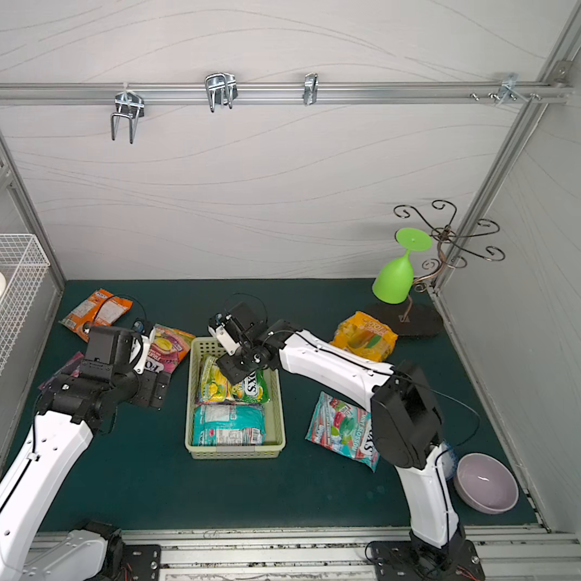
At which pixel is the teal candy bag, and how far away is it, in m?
(212, 424), 0.906 m
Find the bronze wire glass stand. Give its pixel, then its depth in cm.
(406, 318), 113.4 cm
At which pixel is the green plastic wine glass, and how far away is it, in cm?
(393, 283), 92.6 cm
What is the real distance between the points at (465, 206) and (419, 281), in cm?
27.3
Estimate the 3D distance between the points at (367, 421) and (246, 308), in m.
0.30
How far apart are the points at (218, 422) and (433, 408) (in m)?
0.48
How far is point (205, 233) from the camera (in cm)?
115.3
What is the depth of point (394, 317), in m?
1.13
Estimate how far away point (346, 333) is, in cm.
107.9
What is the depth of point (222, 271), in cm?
126.0
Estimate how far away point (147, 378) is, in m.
0.69
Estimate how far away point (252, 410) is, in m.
0.95
